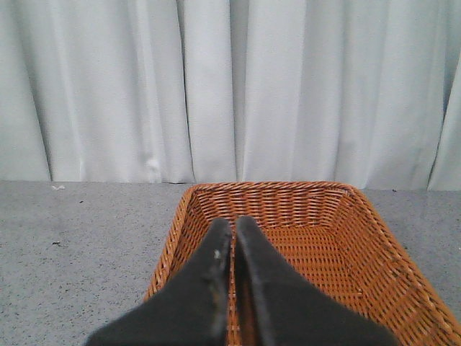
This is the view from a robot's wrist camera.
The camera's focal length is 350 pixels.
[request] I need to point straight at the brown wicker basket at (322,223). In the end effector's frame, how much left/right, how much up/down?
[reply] The gripper should go 13.5cm right and 19.2cm down.
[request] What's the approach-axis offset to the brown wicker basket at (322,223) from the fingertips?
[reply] Something like 34.2cm.
